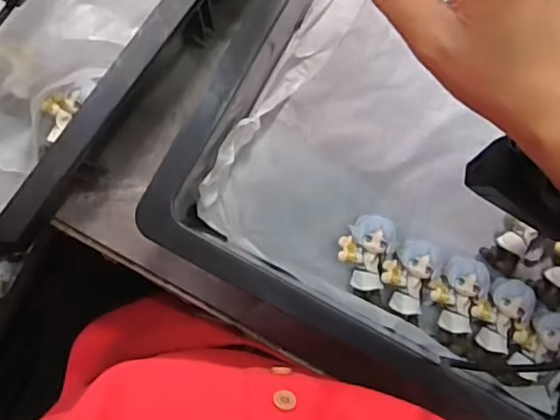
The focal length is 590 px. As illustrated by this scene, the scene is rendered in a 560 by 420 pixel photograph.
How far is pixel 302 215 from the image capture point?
16.24 inches

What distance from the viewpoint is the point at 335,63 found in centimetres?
42.1

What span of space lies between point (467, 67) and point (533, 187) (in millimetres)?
96

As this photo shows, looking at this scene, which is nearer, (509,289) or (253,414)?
(253,414)

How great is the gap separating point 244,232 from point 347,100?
0.120 meters

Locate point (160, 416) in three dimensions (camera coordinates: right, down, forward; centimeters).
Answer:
(-5.4, 9.3, 26.3)

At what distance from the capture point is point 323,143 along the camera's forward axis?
41.6 cm

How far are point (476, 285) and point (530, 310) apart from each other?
0.039 metres

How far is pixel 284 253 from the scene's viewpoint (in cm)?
40.9

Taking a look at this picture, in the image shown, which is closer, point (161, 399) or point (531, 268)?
point (161, 399)

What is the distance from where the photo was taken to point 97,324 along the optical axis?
495 mm

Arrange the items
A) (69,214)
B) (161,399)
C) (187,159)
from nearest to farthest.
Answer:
(161,399)
(187,159)
(69,214)

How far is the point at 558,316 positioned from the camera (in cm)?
39.9

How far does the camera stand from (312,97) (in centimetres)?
42.0

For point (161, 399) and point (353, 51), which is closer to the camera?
point (161, 399)

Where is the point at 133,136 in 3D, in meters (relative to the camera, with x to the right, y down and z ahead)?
(-0.105, -0.053, 0.421)

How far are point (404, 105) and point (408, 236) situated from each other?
0.312ft

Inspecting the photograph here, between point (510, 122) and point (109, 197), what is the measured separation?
279 mm

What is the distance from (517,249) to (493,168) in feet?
0.308

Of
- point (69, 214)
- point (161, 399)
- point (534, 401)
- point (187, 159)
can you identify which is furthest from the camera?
point (69, 214)

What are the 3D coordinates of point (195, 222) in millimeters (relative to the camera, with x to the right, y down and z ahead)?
(-56, 8, 387)

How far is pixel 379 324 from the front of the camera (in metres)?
0.381

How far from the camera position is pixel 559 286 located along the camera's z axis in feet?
1.299
